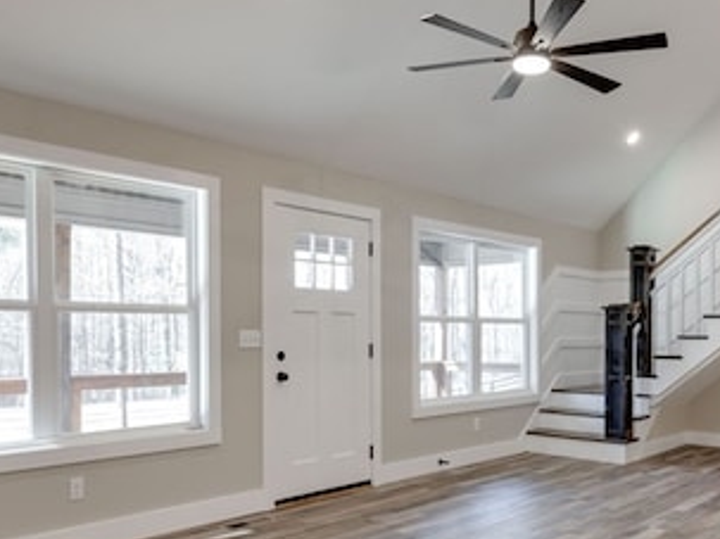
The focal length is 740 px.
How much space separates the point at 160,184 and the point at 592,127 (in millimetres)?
3782

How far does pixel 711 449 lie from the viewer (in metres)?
7.06

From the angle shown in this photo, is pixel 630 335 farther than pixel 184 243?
Yes

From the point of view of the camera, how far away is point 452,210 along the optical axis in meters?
6.68

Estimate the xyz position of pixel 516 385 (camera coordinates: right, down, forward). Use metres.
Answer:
(1.61, 1.19, 7.34)

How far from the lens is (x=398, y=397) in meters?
6.12

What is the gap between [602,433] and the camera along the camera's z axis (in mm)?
6674

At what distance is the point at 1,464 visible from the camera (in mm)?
4119

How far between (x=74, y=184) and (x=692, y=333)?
5.25m

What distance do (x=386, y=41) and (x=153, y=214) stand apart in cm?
182

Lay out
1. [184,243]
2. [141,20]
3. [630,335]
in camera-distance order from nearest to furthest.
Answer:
1. [141,20]
2. [184,243]
3. [630,335]

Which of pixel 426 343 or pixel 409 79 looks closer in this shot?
pixel 409 79

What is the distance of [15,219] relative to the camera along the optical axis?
4.45 meters

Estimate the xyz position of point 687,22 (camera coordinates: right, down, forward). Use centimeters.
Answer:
(266, -199, 586)

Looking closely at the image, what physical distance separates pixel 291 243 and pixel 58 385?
1799 mm

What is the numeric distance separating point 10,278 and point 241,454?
1.75 meters

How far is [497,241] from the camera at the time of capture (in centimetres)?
710

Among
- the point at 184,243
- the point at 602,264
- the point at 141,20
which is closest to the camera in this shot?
the point at 141,20

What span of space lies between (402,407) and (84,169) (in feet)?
9.78

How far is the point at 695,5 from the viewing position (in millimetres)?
5739

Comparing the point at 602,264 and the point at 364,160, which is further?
the point at 602,264

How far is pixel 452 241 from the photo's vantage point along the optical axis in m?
6.99

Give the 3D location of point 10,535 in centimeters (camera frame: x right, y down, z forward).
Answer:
(-182, 142, 413)
